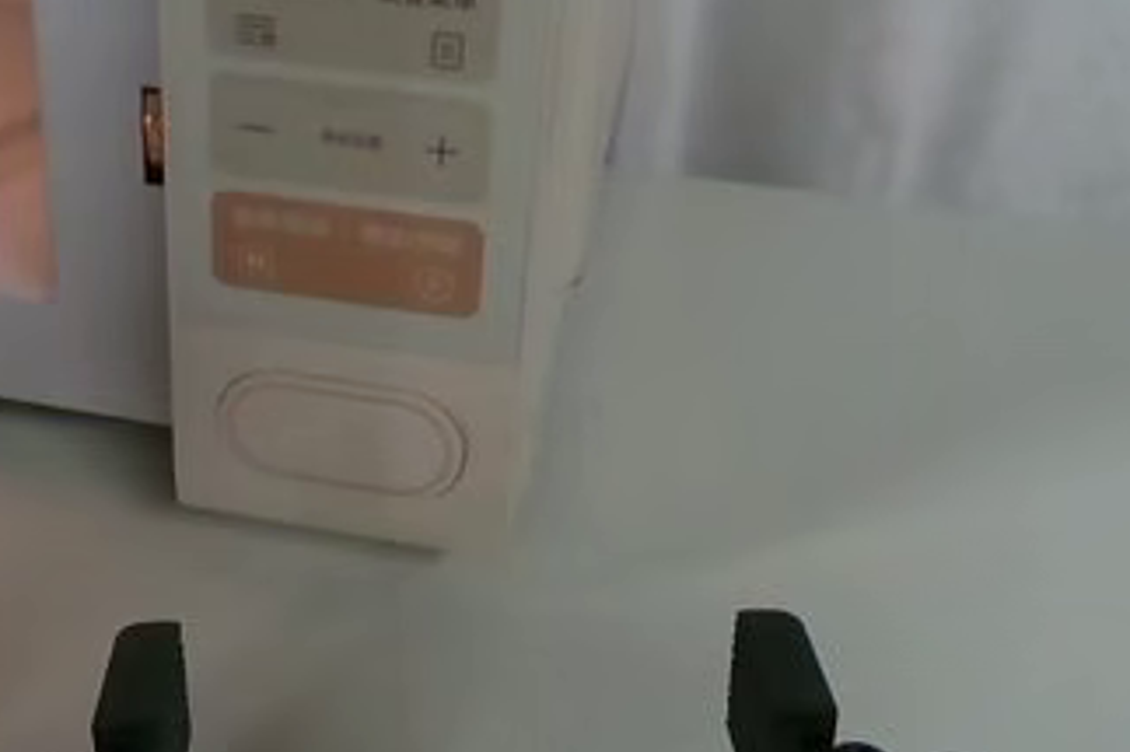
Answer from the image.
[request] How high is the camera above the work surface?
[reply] 9.1 inches
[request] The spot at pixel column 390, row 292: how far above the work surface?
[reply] 3.2 inches
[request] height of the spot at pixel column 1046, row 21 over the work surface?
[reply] 2.1 inches
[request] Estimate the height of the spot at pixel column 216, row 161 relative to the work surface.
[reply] 4.2 inches
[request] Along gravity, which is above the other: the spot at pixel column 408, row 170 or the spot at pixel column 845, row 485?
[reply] the spot at pixel column 408, row 170
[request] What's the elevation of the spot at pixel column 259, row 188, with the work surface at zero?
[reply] 4.0 inches
